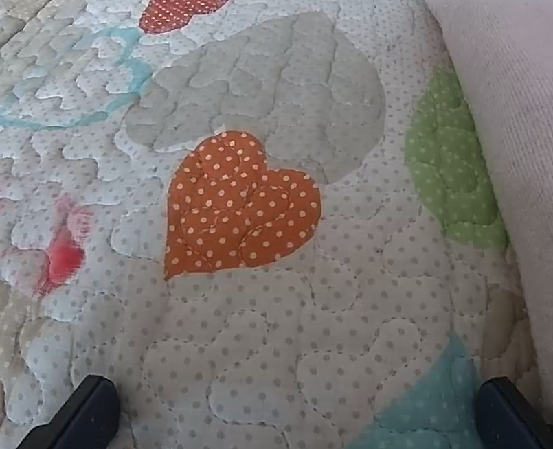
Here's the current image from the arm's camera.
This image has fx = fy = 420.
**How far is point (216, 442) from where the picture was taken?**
0.097 metres.

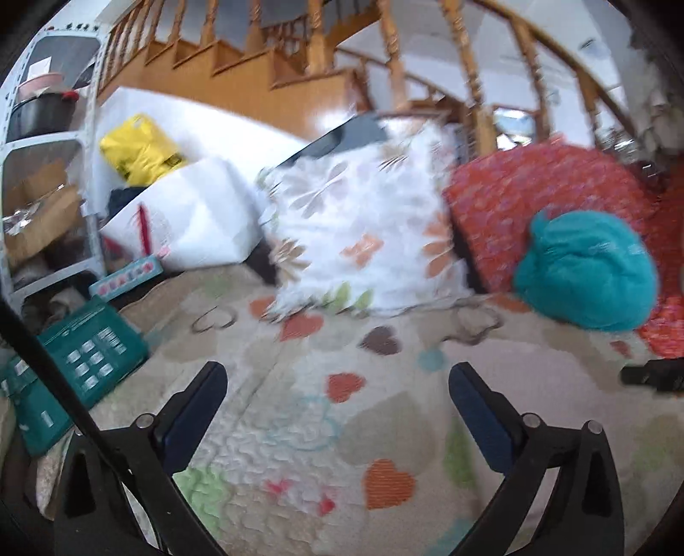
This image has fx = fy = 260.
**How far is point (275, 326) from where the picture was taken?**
0.504 metres.

